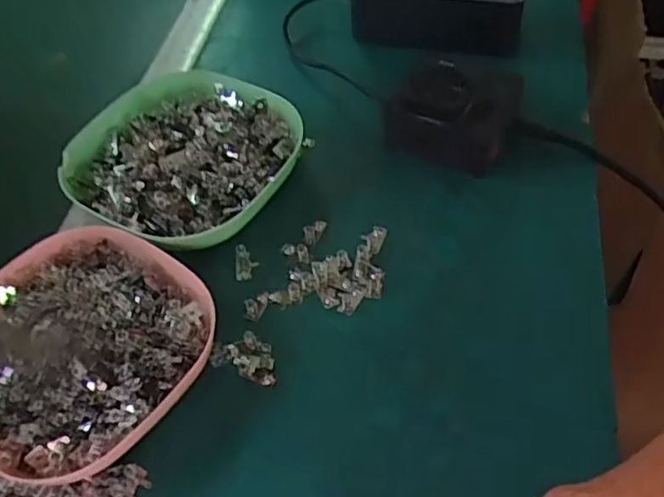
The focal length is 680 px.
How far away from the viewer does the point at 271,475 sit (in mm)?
334

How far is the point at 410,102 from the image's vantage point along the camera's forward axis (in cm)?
43.2

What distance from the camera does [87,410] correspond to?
12.87 inches

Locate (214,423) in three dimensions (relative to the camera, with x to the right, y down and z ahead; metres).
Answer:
(-0.061, 0.090, 0.349)

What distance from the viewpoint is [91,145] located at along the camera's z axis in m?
0.450

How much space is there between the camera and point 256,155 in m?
0.438

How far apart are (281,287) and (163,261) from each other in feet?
0.227

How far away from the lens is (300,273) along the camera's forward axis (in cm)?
39.9

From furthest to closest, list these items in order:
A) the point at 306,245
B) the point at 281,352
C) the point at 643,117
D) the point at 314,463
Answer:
1. the point at 643,117
2. the point at 306,245
3. the point at 281,352
4. the point at 314,463

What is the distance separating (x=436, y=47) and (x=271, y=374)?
295 mm

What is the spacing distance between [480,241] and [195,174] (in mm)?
181

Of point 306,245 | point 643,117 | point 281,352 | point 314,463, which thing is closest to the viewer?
point 314,463

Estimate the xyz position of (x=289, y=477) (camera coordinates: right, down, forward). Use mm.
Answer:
(-21, 113, 333)

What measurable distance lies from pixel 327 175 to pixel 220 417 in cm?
17.0

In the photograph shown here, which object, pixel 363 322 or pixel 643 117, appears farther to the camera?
pixel 643 117

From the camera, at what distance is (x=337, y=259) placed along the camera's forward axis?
1.313ft

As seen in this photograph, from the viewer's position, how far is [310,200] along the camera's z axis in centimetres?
42.8

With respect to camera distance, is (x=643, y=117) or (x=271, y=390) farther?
(x=643, y=117)

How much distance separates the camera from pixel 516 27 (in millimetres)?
508

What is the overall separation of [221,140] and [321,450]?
0.208 metres

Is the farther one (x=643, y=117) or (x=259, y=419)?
(x=643, y=117)

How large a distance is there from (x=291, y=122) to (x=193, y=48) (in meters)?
0.144

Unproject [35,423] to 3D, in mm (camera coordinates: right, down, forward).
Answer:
(-143, 85, 328)
